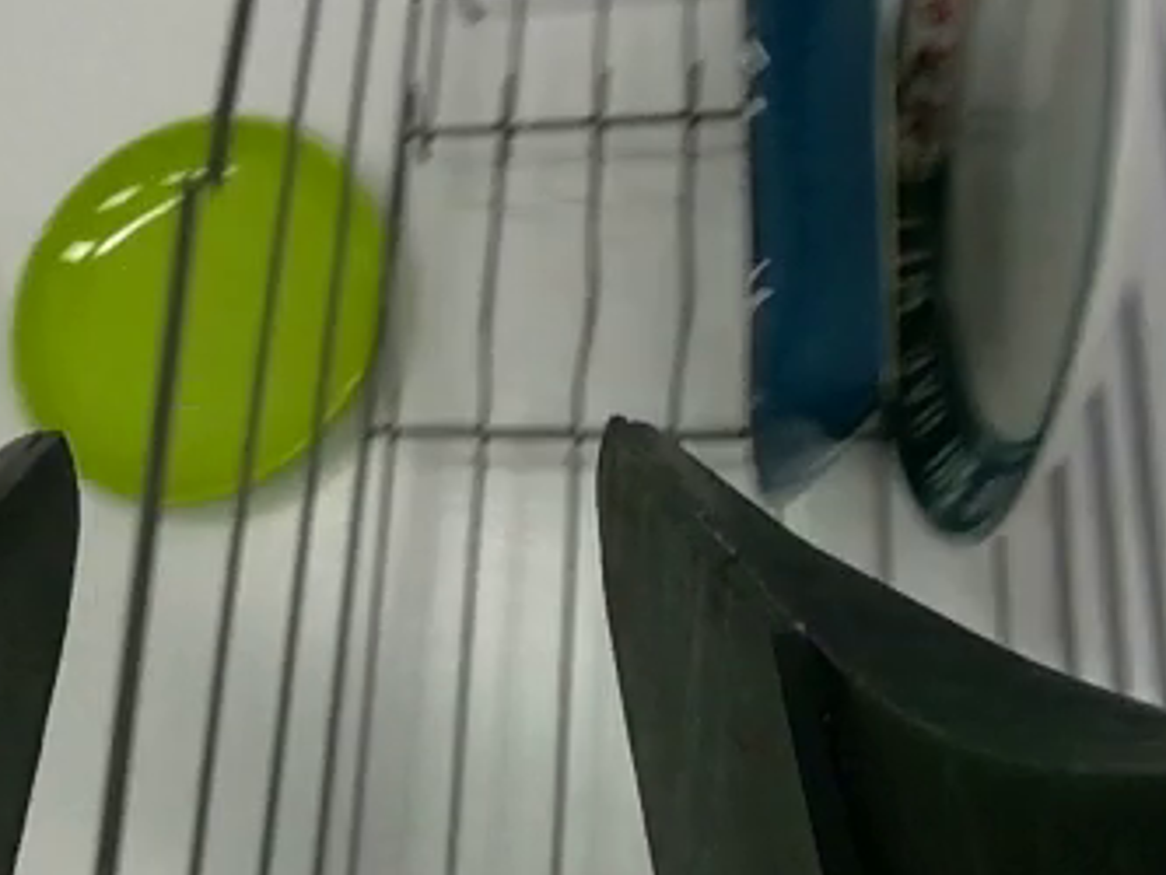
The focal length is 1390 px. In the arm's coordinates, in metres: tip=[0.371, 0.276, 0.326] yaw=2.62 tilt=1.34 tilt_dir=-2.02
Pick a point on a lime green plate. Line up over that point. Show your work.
Lime green plate: pixel (92, 285)
Going straight down, the gripper lands at: (695, 769)
Error right in the image ≈ -0.205 m
Error up in the image ≈ 0.183 m
Image right, in the arm's axes = (cos(yaw), sin(yaw)) = (cos(2.62), sin(2.62)) = (-0.867, 0.498)
Image up, in the arm's axes = (-sin(yaw), cos(yaw)) = (-0.498, -0.867)
Move = error right · image right + error up · image up = -0.205 · (-0.867, 0.498) + 0.183 · (-0.498, -0.867) = (0.087, -0.261) m
New position = tip + move = (0.371, 0.276) + (0.087, -0.261) = (0.458, 0.015) m
Length of the move = √(0.087² + (-0.261)²) = 0.275 m
Lined up to begin with (within 0.02 m)? 0.275 ≥ 0.02, so no
